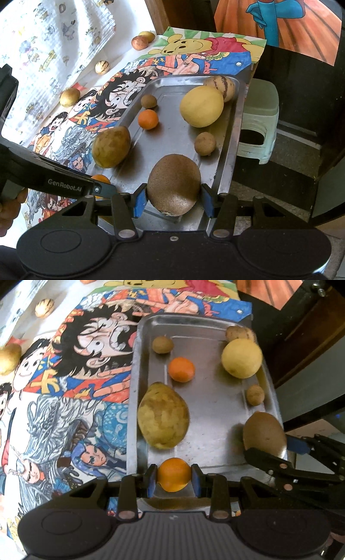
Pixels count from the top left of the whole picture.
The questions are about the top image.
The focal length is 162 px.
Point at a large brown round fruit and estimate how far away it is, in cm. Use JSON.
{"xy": [174, 184], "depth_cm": 11.8}
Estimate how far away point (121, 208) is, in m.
0.076
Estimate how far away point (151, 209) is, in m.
0.181
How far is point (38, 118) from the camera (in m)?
0.349
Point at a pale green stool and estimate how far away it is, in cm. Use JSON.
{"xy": [257, 120], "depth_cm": 60.5}
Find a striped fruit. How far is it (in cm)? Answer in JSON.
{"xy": [222, 87], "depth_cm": 21.4}
